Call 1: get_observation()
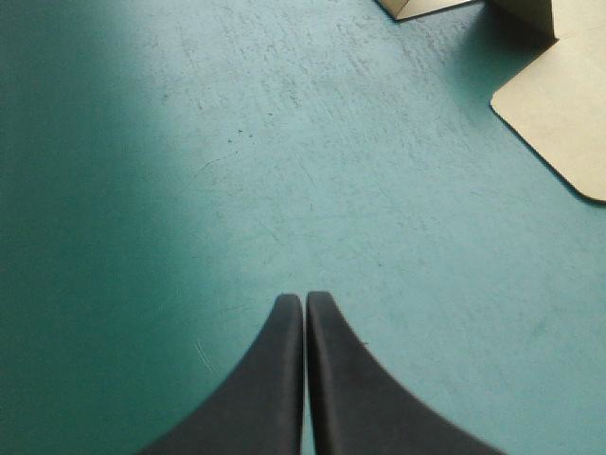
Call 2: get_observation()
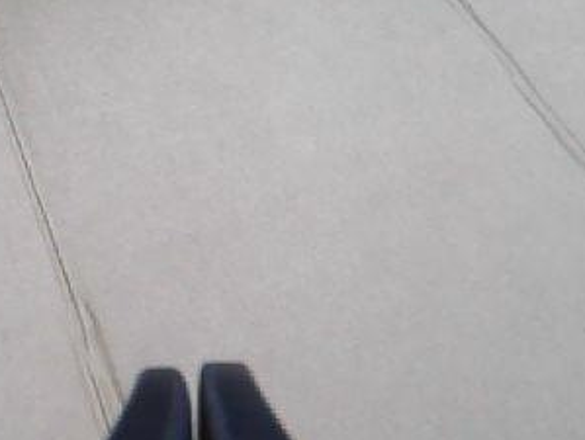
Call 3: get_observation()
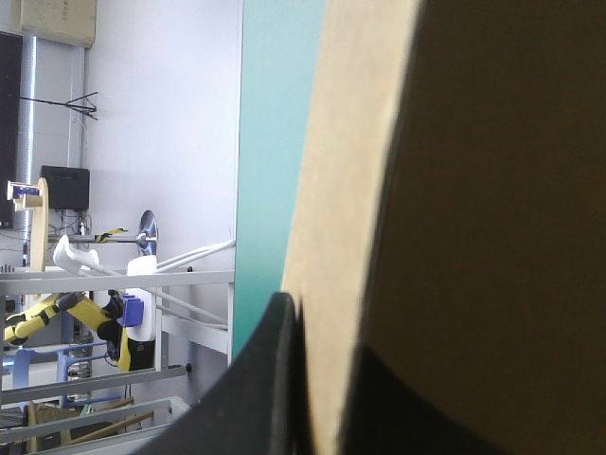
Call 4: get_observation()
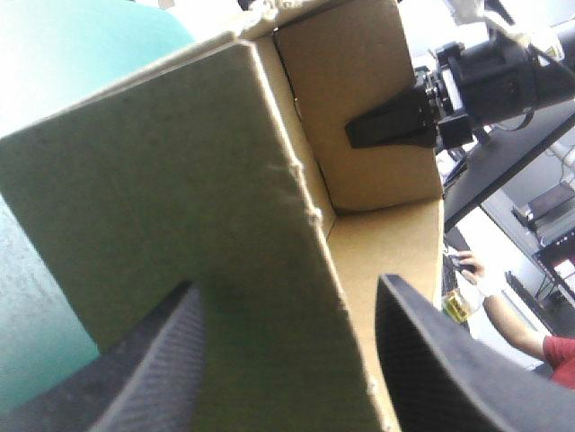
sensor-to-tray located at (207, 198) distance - 116 mm
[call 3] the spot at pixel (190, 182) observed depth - 2715 mm
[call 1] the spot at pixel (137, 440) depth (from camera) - 234 mm
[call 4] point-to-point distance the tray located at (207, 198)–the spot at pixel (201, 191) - 2 mm
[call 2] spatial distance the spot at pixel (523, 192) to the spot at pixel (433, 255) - 41 mm
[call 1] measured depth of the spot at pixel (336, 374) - 79 mm
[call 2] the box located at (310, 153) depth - 333 mm
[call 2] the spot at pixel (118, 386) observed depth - 276 mm
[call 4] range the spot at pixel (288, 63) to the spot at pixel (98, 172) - 233 mm
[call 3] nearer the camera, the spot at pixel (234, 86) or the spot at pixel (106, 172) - the spot at pixel (234, 86)
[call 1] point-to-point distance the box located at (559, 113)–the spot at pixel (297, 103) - 207 mm
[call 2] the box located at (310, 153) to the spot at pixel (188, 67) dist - 59 mm
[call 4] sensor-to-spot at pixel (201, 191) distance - 116 mm
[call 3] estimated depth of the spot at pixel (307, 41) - 440 mm
